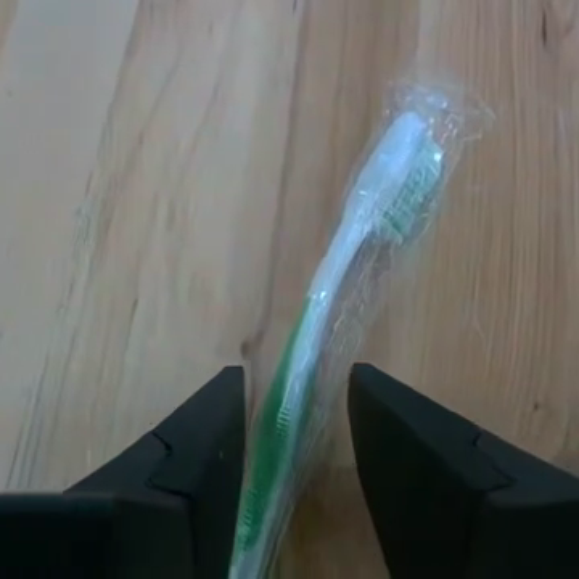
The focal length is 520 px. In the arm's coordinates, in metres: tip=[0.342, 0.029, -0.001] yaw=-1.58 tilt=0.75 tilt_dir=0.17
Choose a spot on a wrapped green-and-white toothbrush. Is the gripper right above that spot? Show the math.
Wrapped green-and-white toothbrush: at (356, 259)
Where the gripper would land: (305, 392)
Gap right in the image: about 0.014 m
Gap up in the image: about 0.032 m
Image right, in the arm's axes = (cos(yaw), sin(yaw)) = (cos(-1.58), sin(-1.58)) = (-0.009, -1.000)
Image up, in the arm's axes = (-sin(yaw), cos(yaw)) = (1.000, -0.009)
Move = gap right * image right + gap up * image up = 0.014 * (-0.009, -1.000) + 0.032 * (1.000, -0.009) = (0.032, -0.014) m
Target = tip + move = (0.342, 0.029) + (0.032, -0.014) = (0.374, 0.015) m
Length of the move = sqrt(0.032^2 + (-0.014)^2) = 0.035 m
Lined up (within 0.02 m)? 0.035 >= 0.02, so no
